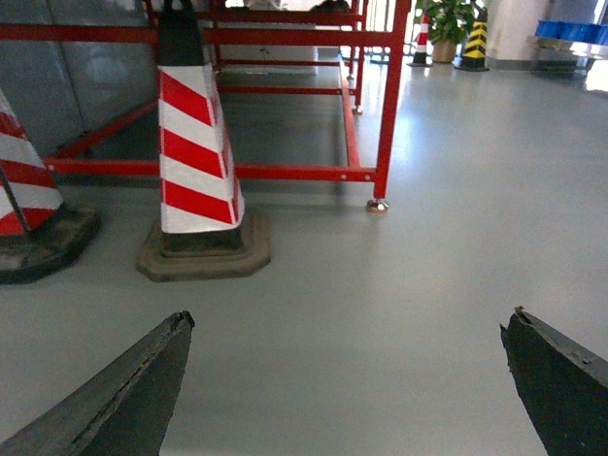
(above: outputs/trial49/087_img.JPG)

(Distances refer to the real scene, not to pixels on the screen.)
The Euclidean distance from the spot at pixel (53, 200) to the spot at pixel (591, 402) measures 133.4 centimeters.
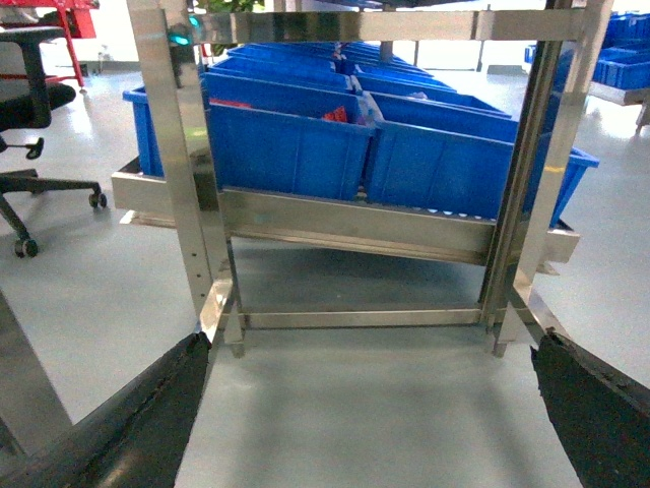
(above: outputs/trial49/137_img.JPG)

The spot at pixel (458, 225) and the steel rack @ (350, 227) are 22.8 centimeters apart.
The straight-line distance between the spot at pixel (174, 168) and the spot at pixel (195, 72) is 19.1 centimeters.
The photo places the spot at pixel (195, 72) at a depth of 58.0 centimeters.
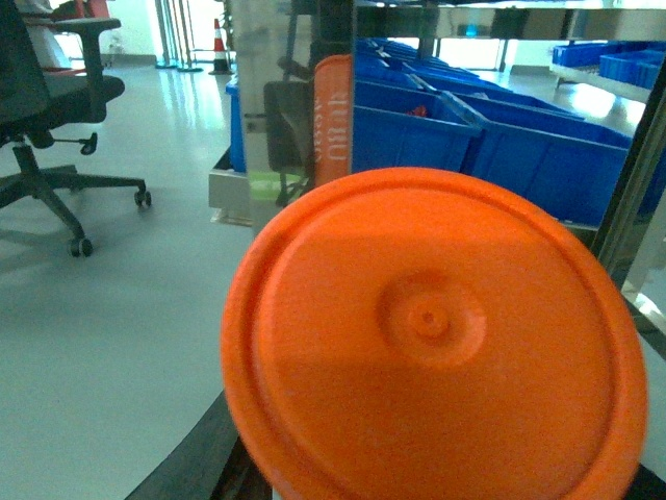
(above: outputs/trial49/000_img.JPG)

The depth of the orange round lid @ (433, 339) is 6.9 centimeters.
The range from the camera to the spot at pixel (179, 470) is 6.3 centimeters.
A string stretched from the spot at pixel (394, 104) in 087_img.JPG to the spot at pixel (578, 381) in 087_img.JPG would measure 120.6 centimeters.
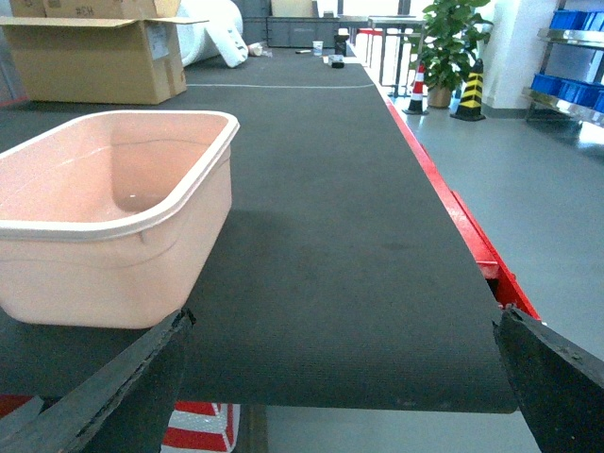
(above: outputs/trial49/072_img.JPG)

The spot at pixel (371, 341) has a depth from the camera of 39.2 centimeters.
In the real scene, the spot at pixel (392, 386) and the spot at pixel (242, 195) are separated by 42.4 centimeters, point to point.
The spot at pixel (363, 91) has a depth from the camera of 146.9 centimeters.
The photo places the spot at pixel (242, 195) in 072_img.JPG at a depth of 67.4 centimeters.
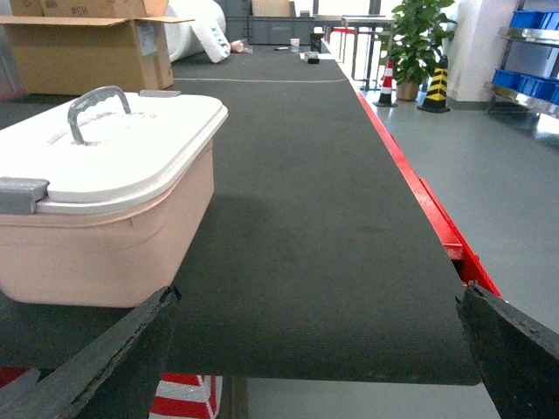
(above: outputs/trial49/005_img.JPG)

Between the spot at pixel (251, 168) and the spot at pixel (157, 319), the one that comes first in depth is the spot at pixel (157, 319).
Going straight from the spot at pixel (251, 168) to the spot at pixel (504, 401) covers 67.6 centimeters.
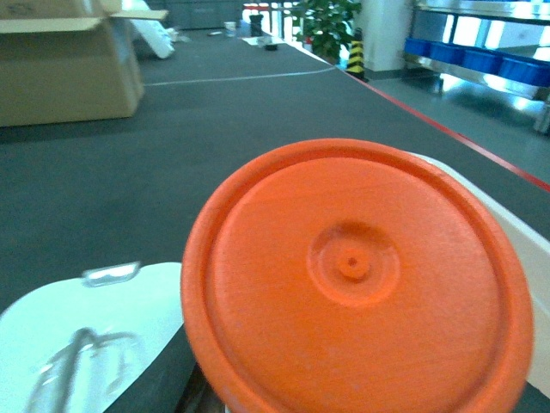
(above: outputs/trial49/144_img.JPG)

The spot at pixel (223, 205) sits 6.8 centimeters from the camera.
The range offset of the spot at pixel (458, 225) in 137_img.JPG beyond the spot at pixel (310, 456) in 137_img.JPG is 16.6 centimeters.
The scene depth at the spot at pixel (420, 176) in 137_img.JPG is 85.9 centimeters.
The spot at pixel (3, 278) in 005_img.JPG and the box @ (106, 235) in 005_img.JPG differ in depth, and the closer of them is the box @ (106, 235) in 005_img.JPG.
